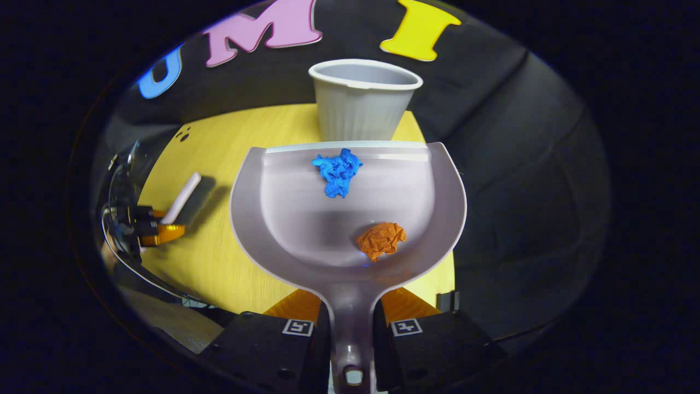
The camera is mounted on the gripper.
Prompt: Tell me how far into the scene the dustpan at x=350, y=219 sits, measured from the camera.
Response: 6.4 inches.

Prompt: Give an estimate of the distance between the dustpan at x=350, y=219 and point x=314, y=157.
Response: 3.0 inches.

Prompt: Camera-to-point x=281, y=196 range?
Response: 6.5 inches.

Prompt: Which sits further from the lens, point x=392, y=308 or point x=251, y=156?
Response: Point x=251, y=156.

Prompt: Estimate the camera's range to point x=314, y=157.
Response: 6.5 inches.

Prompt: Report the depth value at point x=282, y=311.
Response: 3.2 inches.

